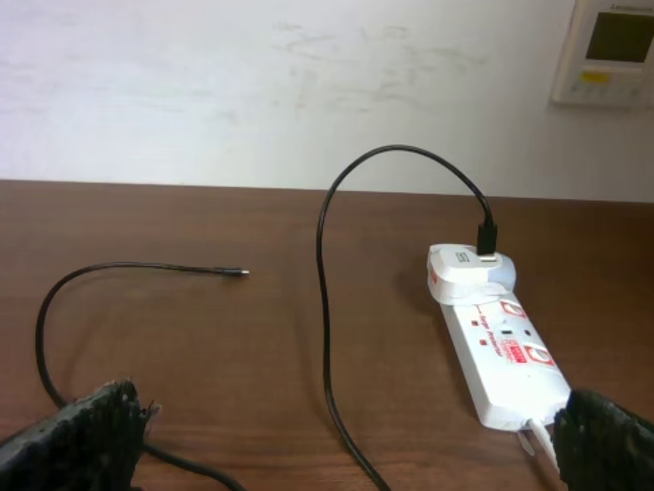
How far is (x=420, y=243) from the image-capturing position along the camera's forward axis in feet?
1.686

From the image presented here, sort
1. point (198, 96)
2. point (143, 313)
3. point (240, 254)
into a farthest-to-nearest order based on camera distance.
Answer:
point (198, 96) > point (240, 254) > point (143, 313)

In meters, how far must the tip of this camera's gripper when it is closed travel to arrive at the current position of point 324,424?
0.217

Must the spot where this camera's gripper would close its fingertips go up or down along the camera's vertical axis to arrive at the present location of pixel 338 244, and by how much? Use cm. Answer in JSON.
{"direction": "up", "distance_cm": 3.5}

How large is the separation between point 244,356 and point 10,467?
0.948 ft

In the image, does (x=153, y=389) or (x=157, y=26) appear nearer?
(x=153, y=389)

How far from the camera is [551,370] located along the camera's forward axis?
1.020ft

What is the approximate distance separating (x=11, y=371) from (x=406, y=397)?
0.283 m

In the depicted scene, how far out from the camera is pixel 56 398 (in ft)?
1.004

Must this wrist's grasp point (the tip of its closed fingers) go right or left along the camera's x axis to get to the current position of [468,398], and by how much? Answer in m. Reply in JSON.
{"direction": "right", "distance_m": 0.098}

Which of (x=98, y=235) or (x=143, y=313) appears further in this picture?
(x=98, y=235)

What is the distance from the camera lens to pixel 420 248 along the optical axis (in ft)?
1.645

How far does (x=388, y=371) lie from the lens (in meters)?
0.338

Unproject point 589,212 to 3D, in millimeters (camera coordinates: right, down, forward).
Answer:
(379, -48, 612)

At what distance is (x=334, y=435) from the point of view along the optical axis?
0.287 m

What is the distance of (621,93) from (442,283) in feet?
1.398

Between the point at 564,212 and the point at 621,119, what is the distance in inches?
5.85

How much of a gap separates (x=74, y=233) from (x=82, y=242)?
0.077ft

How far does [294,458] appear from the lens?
0.272 metres

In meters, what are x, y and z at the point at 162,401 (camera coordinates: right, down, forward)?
(-0.111, 0.106, 0.307)

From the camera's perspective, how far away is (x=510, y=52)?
0.542 m

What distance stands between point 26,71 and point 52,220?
0.608ft

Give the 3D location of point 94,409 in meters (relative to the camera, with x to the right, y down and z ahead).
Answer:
(-0.042, 0.030, 0.082)

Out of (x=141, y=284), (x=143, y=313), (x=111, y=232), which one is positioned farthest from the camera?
(x=111, y=232)

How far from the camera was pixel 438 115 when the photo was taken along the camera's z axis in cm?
58.1

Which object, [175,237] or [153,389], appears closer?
[153,389]

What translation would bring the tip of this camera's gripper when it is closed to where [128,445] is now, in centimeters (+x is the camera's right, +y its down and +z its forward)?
(-4.6, 0.6, -0.2)
